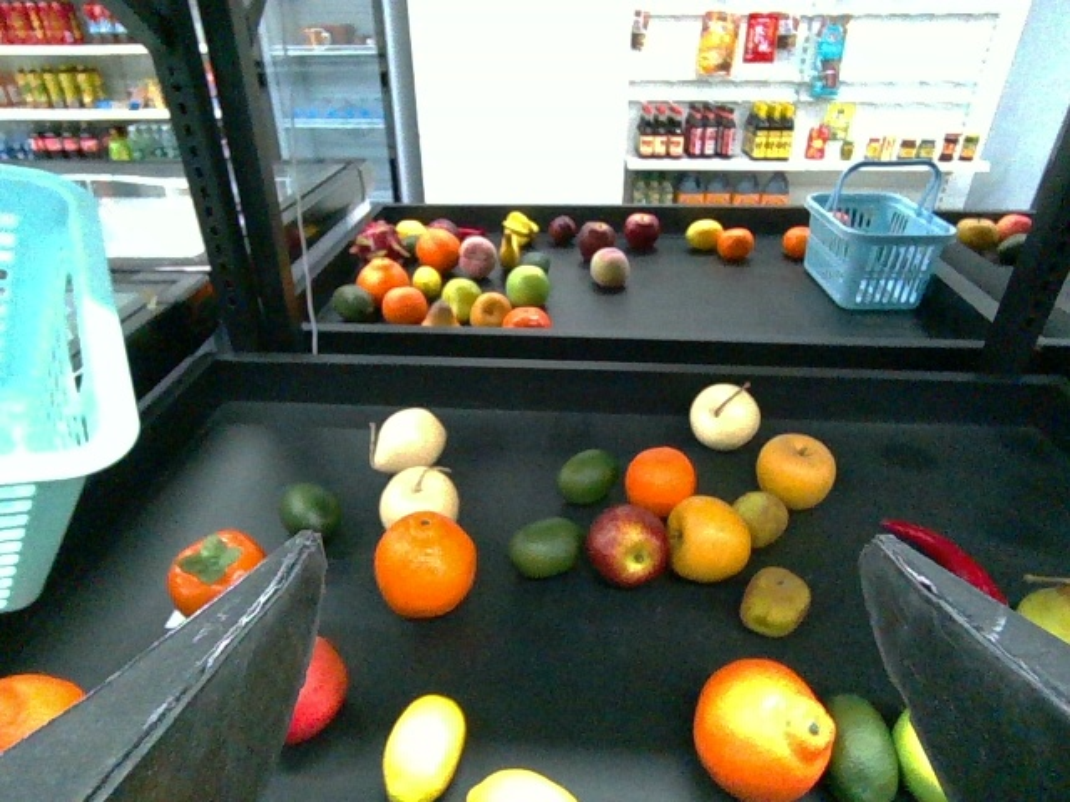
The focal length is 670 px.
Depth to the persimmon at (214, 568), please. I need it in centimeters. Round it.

The camera is 61 cm from the persimmon at (214, 568).

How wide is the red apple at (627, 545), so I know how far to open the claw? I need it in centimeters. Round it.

About 8 cm.

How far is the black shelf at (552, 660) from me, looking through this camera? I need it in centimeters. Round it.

Approximately 61 cm.

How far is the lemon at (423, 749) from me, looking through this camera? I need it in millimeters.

Estimated at 491 mm.

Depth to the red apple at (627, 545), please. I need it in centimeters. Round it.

Looks like 67 cm.

